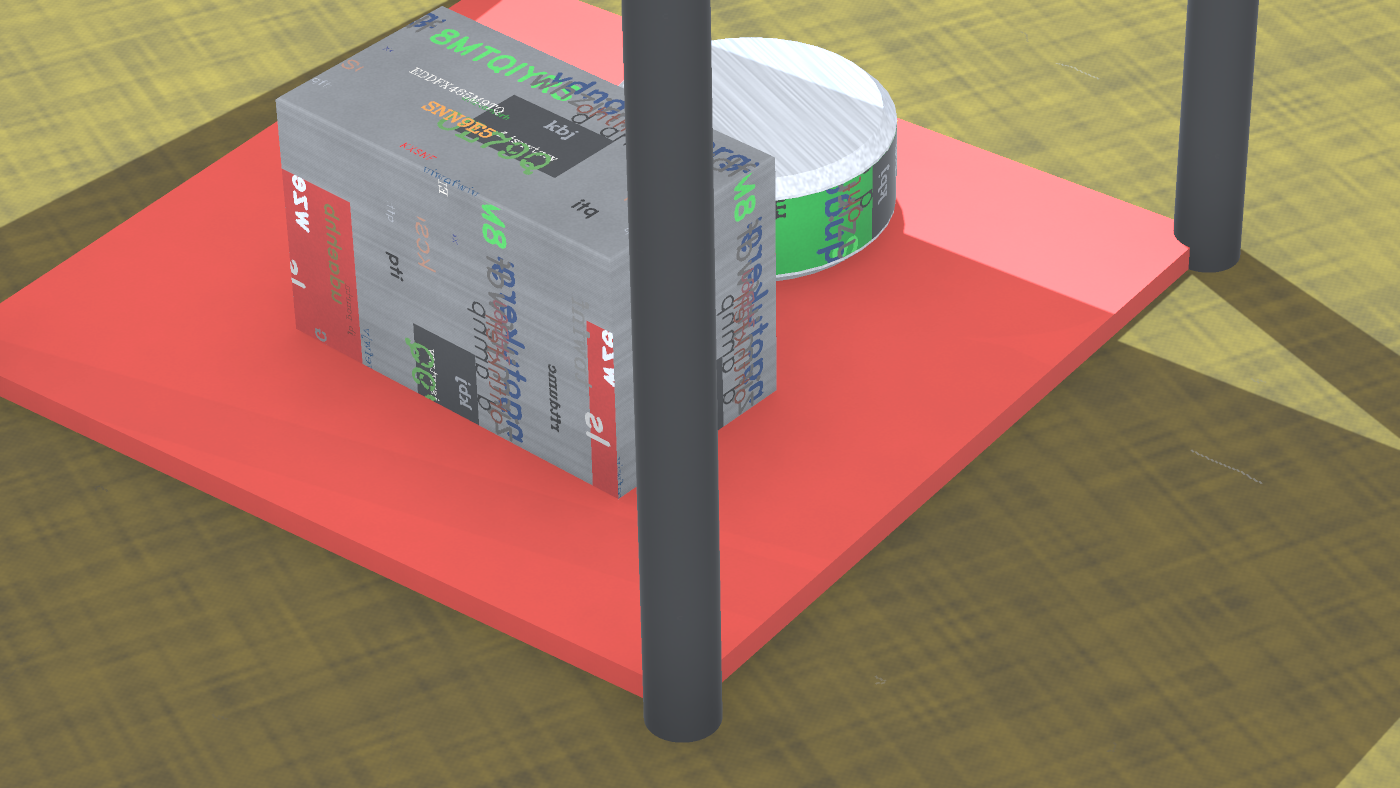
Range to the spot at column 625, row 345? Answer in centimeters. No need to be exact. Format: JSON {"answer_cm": 105}
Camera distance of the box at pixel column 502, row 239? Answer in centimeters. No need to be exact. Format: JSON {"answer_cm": 106}
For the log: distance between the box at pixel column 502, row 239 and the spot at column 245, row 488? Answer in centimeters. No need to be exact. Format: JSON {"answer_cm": 10}
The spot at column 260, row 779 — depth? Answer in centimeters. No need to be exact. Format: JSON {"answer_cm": 100}
